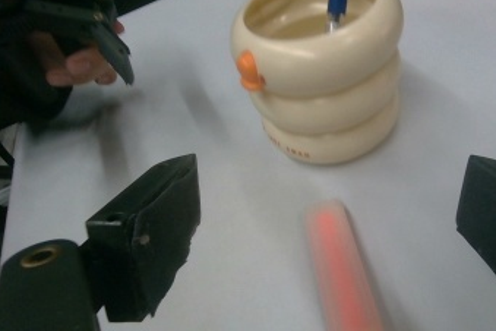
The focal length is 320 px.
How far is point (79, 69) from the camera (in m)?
0.237
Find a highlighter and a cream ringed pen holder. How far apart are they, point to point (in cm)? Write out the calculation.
Highlighter: at (341, 271), depth ≈ 16.9 cm
Cream ringed pen holder: at (319, 73), depth ≈ 16.1 cm
Offset in the image plane ≈ 10.4 cm
Depth offset = 16.9 − 16.1 = 0.8 cm
Distance = √(offset in the image plane² + depth offset²) = √(10.4² + 0.8²) = 10.4 cm
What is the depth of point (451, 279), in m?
0.168
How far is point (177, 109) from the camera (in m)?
0.308
